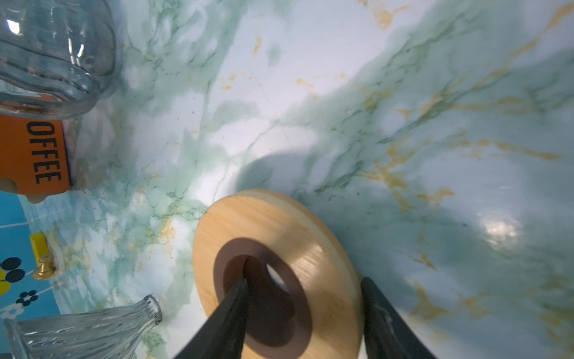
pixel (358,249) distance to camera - 9.7 cm.
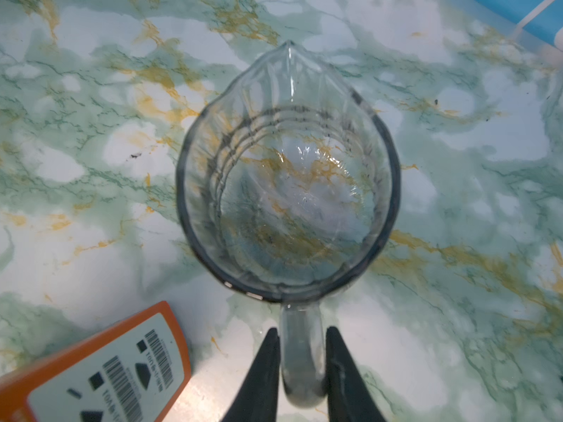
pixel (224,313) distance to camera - 17.0 cm.
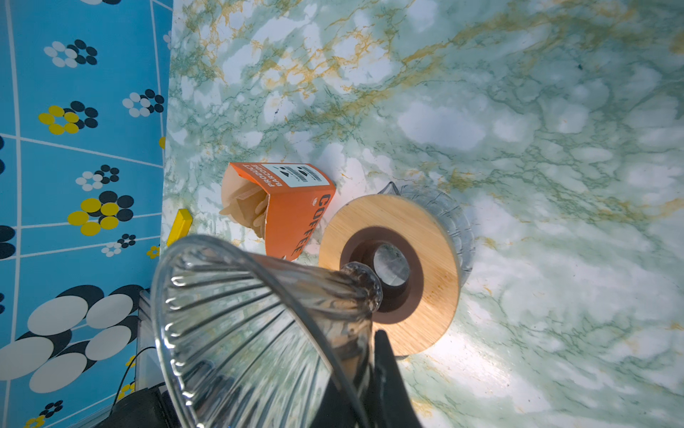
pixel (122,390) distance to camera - 62.8 cm.
